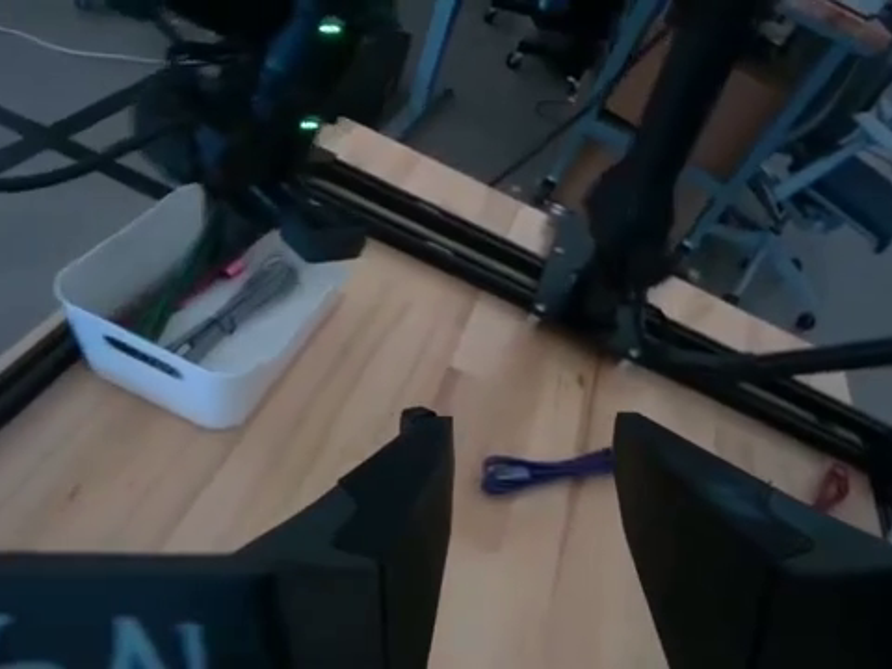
The off-center distance of the white bin @ <212, 391> from the gripper centerline is 194 mm to the left.
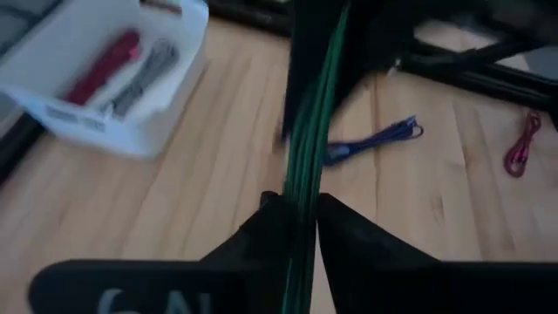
The off-center distance of the white bin @ <51, 59> from the gripper centerline is 246 mm to the left.
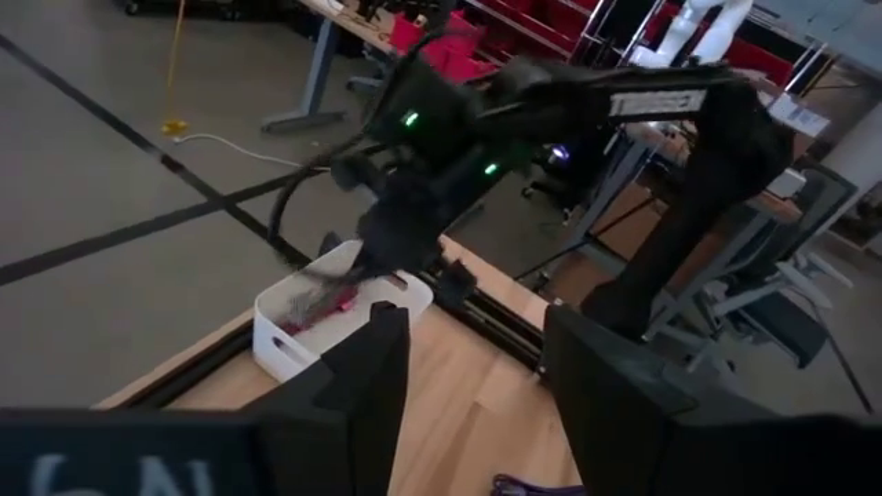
The off-center distance of the white bin @ <285, 353> from the gripper centerline is 170 mm to the left.
